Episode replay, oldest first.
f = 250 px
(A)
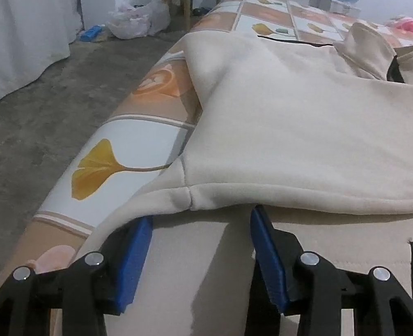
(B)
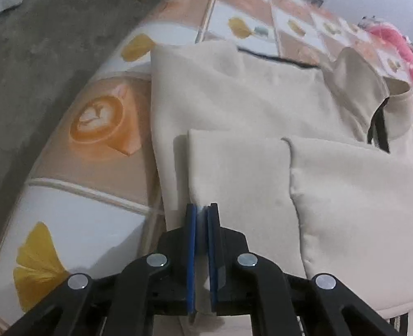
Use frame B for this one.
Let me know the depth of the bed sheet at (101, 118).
About 15.5 centimetres.
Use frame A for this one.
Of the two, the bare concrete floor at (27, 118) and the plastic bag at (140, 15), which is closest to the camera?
The bare concrete floor.
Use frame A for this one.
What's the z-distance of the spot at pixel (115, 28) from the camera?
About 131.4 centimetres.
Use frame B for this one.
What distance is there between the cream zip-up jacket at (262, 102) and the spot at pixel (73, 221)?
About 15.4 centimetres.
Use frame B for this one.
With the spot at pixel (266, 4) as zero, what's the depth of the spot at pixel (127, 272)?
About -27.5 centimetres.
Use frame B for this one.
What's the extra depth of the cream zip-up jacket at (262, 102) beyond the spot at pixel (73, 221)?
About 6.5 centimetres.
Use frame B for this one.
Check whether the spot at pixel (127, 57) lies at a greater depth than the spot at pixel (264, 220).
Yes.
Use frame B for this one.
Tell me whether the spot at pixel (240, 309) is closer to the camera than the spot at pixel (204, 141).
Yes.
